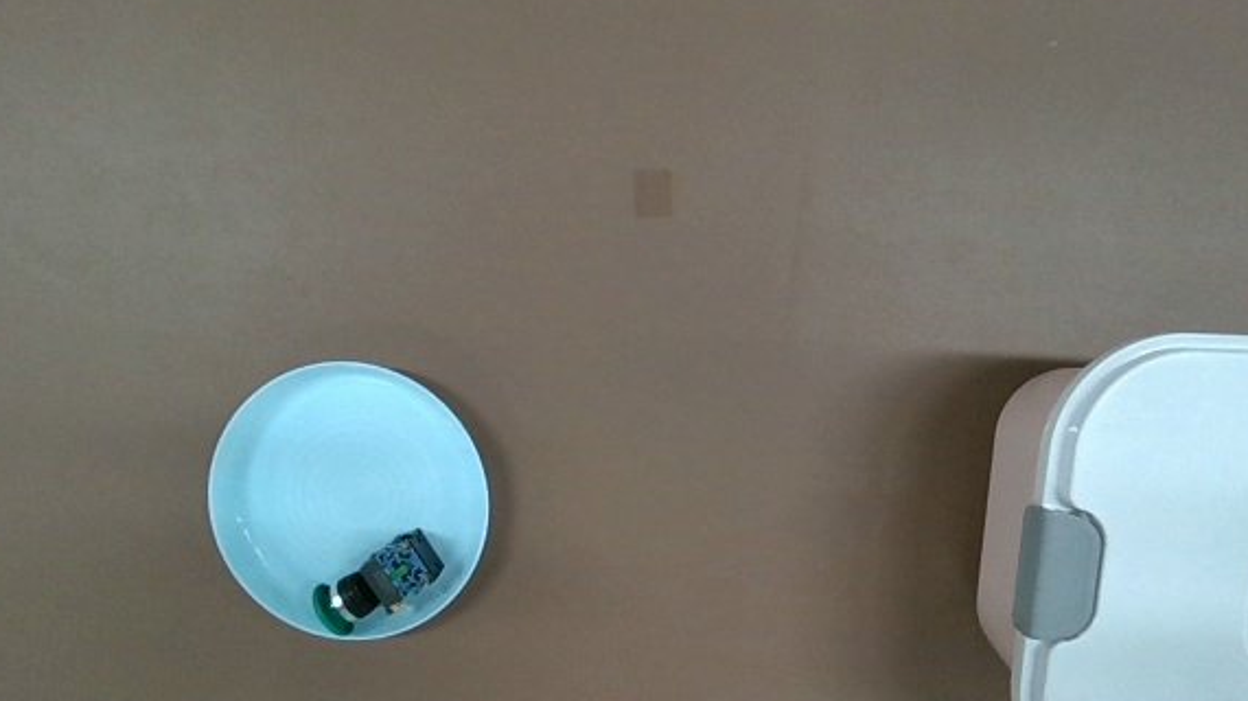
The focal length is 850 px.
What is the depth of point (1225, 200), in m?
0.529
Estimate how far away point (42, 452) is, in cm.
57.2
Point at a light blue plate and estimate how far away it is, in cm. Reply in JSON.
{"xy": [342, 454], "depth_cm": 56.4}
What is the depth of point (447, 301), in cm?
55.2
